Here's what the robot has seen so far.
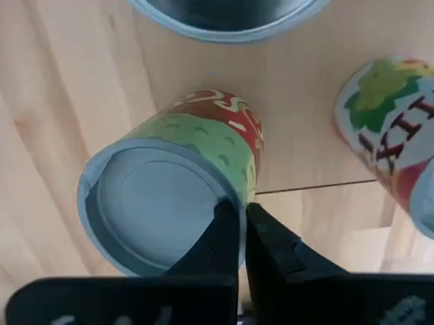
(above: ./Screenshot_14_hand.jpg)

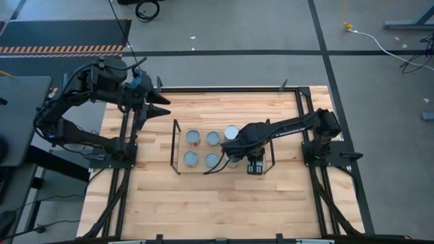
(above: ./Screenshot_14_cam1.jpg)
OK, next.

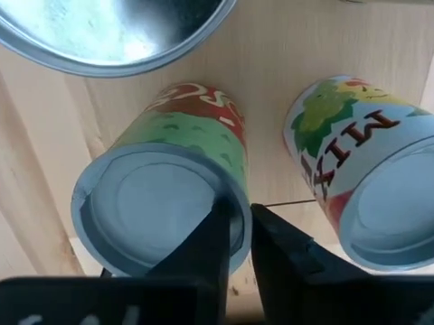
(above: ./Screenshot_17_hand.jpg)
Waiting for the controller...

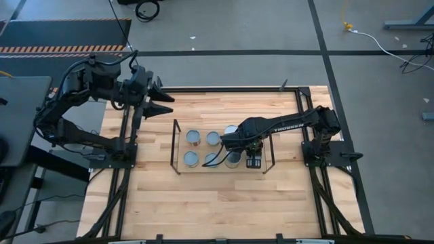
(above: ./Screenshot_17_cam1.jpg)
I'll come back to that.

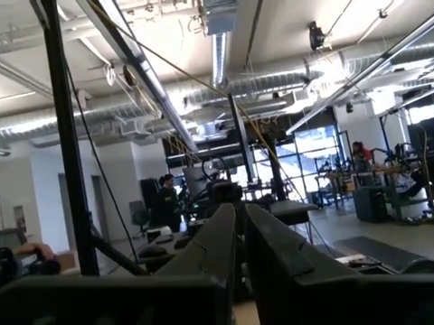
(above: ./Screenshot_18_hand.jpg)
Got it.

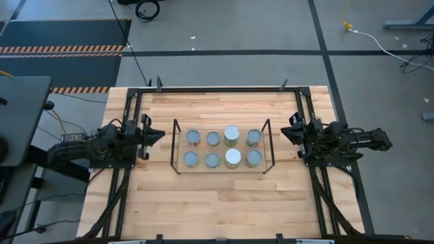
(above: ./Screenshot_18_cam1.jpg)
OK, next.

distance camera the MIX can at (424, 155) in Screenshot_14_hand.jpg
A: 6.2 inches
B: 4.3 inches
B: 4.3 inches
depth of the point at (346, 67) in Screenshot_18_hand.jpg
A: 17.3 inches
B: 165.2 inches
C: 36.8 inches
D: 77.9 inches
B: 165.2 inches
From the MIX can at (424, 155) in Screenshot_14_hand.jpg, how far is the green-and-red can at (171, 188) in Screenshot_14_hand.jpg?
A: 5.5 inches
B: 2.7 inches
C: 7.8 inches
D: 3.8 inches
D: 3.8 inches
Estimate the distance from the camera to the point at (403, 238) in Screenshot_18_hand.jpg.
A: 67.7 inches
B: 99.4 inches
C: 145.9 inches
C: 145.9 inches
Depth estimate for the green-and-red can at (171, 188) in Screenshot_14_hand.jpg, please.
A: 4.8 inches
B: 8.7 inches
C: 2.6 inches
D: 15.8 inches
A: 4.8 inches
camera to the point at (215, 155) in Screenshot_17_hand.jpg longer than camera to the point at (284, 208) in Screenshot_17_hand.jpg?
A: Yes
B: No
B: No
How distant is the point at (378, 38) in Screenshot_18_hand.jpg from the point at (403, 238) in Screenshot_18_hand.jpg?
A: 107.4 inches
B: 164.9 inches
A: 107.4 inches
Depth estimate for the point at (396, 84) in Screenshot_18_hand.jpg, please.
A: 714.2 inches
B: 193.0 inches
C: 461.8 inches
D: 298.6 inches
B: 193.0 inches
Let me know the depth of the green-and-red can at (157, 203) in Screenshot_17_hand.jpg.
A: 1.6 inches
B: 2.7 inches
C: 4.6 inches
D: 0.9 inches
C: 4.6 inches
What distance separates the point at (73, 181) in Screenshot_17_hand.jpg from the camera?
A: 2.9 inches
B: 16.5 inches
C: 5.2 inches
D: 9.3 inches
D: 9.3 inches
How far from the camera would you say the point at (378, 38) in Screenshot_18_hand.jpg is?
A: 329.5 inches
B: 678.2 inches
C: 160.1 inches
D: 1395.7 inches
C: 160.1 inches
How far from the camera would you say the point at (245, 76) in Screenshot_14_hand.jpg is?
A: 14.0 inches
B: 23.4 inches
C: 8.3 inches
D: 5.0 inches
C: 8.3 inches
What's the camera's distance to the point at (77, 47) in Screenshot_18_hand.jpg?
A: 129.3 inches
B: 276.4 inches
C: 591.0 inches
A: 129.3 inches
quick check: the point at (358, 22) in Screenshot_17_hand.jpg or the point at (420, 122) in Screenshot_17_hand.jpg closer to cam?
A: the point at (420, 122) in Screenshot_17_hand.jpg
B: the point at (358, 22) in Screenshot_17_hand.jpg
A: the point at (420, 122) in Screenshot_17_hand.jpg
